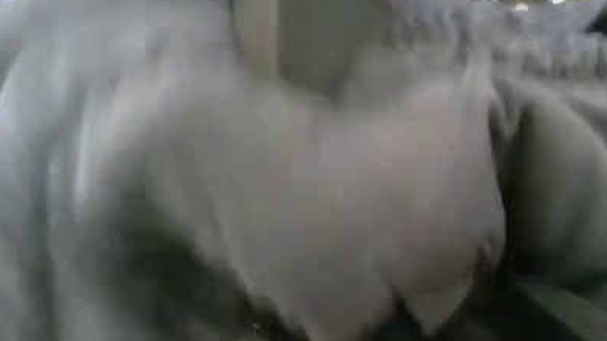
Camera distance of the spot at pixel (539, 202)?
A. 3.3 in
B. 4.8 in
A.
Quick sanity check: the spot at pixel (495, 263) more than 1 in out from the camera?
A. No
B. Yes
B.
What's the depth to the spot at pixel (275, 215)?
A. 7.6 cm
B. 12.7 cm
A.
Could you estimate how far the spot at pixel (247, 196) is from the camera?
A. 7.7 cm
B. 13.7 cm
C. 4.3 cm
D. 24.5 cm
A.
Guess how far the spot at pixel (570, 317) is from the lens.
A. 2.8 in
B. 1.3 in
A.
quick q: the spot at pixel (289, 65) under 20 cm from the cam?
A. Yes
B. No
A.
